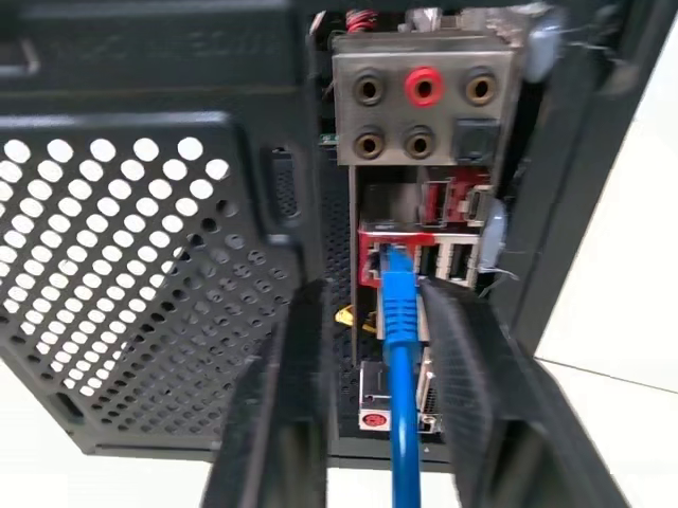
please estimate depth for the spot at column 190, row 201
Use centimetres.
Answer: ~10.8 cm
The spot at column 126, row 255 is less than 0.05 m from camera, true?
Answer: no
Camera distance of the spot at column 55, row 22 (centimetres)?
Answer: ~8.4 cm
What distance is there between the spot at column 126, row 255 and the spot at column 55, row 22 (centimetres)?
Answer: ~6.0 cm
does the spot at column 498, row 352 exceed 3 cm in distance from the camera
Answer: yes
